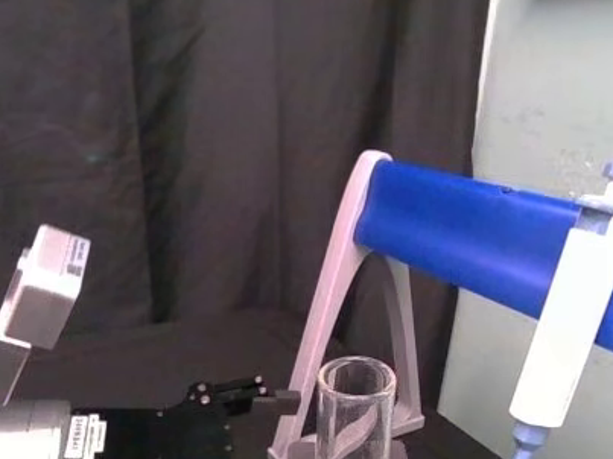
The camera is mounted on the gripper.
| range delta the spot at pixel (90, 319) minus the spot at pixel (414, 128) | -4.7 in |
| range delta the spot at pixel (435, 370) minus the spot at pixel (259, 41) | 11.4 in |
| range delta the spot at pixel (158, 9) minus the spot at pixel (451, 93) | -6.6 in |
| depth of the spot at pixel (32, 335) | 10.5 in |
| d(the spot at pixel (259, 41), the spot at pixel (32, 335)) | 23.1 in |
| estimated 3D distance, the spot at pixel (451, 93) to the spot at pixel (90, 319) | 23.5 in |
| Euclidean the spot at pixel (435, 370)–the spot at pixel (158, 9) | 29.1 in |
